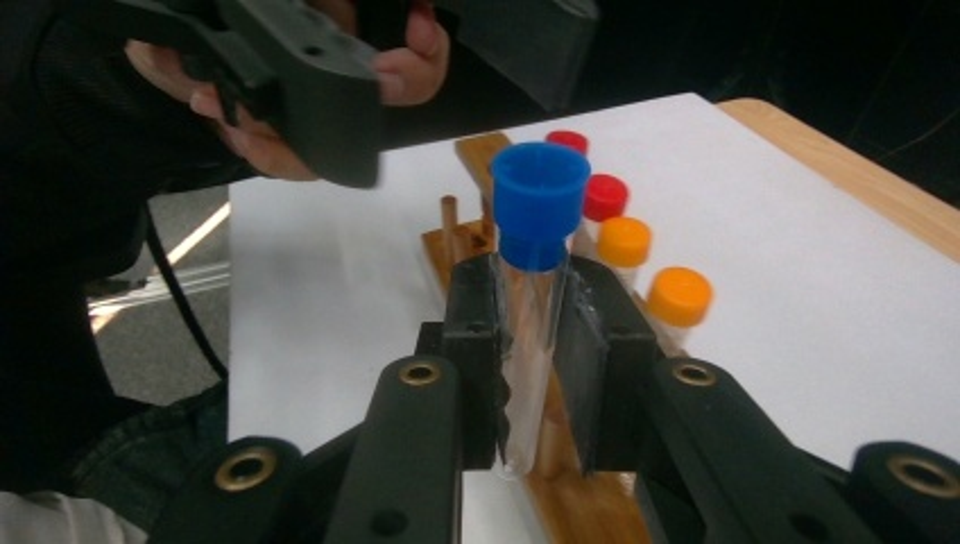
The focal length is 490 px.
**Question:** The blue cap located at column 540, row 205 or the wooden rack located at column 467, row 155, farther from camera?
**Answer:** The wooden rack.

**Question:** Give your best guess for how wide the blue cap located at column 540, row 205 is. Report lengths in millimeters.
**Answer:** 12 mm.

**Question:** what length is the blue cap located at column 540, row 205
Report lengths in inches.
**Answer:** 0.7 in.

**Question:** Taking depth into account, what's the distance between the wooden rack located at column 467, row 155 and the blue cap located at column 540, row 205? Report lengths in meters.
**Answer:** 0.263 m.

